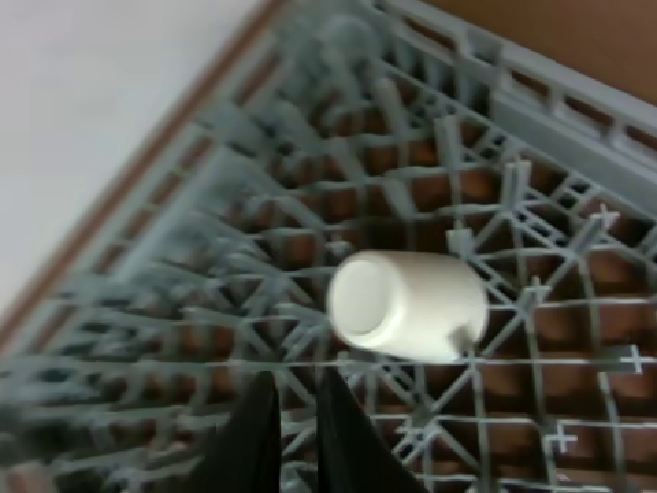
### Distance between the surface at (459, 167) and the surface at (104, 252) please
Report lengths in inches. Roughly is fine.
~12 inches

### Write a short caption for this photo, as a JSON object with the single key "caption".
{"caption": "A white cup-like object lying on its side in a grey dish rack"}

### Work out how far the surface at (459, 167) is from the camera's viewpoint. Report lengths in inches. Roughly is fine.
~14 inches

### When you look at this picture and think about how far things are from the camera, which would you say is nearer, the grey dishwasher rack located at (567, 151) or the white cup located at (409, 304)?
the white cup

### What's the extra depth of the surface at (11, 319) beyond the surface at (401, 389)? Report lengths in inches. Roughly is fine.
~6 inches

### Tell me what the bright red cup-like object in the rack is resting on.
It's white, not red; it's resting on the rack's grey prongs and grid.

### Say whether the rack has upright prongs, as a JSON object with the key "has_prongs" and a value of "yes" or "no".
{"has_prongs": "yes"}

